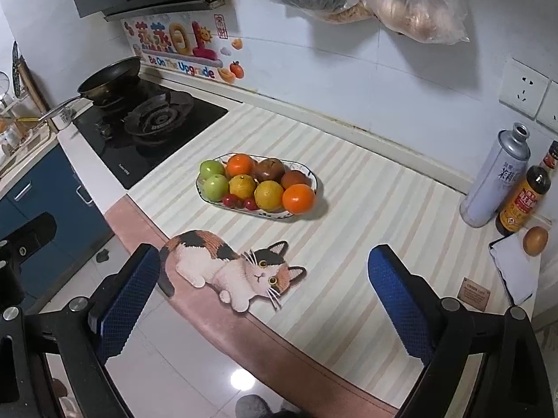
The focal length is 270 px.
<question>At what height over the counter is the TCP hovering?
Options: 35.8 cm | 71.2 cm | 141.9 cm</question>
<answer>35.8 cm</answer>
